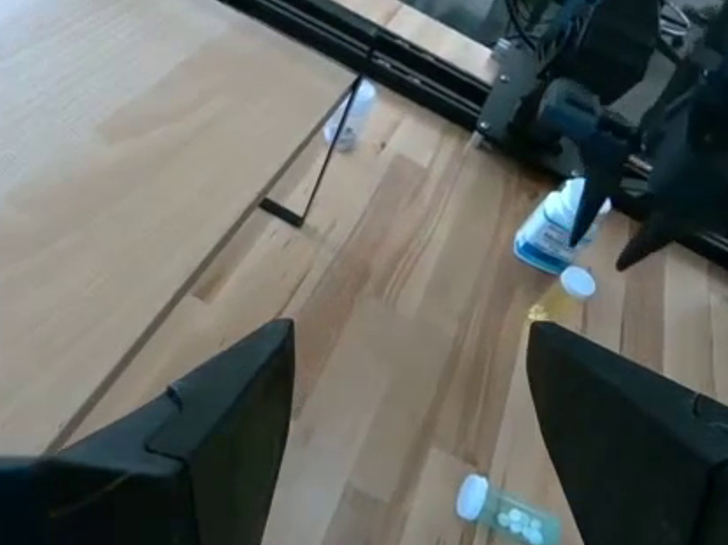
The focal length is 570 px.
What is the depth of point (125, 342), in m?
0.209
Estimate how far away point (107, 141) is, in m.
0.261
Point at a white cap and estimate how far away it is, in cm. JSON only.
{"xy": [474, 489], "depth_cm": 36.0}
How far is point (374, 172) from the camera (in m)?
0.527
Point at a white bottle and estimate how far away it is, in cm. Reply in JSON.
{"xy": [349, 134], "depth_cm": 54.5}
